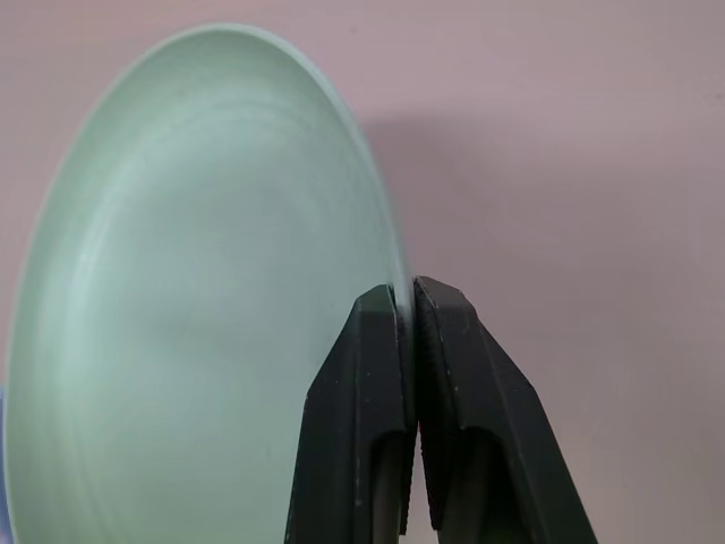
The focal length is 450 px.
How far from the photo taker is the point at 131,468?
16.3 centimetres

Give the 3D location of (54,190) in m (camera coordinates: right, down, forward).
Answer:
(-0.131, -0.034, 0.190)

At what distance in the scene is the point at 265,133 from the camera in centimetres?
13.9

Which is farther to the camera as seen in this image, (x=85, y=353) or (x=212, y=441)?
(x=85, y=353)

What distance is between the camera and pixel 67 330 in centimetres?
19.5

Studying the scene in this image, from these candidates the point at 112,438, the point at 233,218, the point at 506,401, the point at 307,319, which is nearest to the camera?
the point at 506,401

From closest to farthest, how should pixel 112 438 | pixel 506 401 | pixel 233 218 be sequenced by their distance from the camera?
pixel 506 401 → pixel 233 218 → pixel 112 438

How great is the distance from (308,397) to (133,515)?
136 mm

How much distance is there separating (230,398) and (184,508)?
43mm

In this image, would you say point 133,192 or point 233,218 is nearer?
point 233,218

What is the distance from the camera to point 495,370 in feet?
0.225

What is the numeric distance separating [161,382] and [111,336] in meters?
0.041

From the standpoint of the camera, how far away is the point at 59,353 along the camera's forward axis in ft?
0.634

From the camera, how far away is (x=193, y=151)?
0.517 feet

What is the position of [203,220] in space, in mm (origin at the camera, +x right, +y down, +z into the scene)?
(-53, -17, 153)

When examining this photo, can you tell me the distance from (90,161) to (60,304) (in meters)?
0.066

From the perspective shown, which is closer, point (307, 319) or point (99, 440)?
point (307, 319)

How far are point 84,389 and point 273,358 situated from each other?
0.112 meters

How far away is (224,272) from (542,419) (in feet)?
0.352

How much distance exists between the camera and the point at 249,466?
0.126 meters

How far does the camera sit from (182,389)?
150 millimetres

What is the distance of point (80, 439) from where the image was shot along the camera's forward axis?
180 mm

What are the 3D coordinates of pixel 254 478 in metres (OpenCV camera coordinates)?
(-0.029, 0.059, 0.124)
